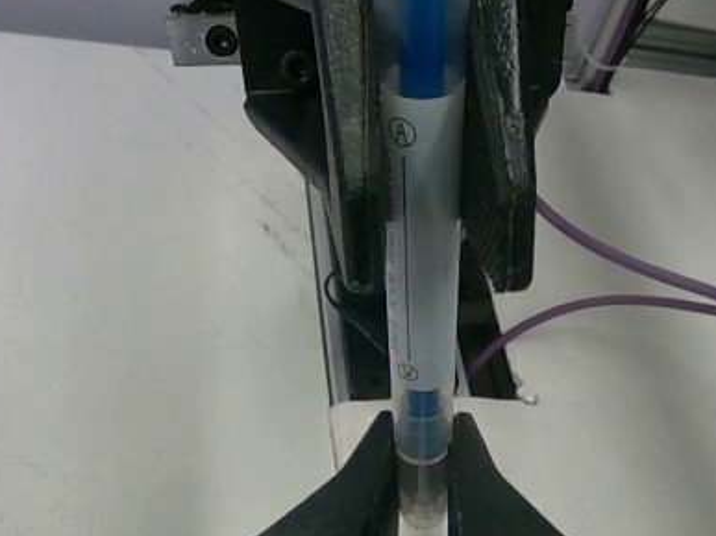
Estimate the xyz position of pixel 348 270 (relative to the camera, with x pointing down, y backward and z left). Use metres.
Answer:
(0.000, -0.076, 0.001)

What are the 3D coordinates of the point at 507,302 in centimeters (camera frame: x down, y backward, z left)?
(2.5, -52.2, -11.0)

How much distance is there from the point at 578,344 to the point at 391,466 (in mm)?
416

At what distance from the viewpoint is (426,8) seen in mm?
73

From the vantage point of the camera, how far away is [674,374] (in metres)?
0.500

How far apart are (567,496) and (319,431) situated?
0.155 meters

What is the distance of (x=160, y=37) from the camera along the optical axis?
2.256 ft

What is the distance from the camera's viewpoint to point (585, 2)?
675 mm

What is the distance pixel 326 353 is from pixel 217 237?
0.118 meters

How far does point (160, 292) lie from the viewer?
48.1 centimetres

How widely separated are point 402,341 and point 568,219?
1.692ft

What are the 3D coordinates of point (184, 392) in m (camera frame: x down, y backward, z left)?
(0.074, -0.434, 0.101)

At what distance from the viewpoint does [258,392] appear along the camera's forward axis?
1.447 feet

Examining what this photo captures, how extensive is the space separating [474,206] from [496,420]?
391 millimetres

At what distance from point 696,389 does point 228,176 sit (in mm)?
380

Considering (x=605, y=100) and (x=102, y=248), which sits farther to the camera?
(x=605, y=100)

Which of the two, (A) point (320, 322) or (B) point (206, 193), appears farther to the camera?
(B) point (206, 193)

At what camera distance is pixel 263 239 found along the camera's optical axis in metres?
0.526

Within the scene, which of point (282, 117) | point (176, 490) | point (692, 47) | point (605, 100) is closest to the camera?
point (282, 117)

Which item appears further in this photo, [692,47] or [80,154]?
[692,47]

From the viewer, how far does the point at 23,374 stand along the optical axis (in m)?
0.429

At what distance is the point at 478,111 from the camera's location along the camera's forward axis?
0.247 ft

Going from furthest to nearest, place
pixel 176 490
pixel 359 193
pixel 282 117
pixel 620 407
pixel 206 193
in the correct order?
pixel 206 193, pixel 620 407, pixel 176 490, pixel 282 117, pixel 359 193
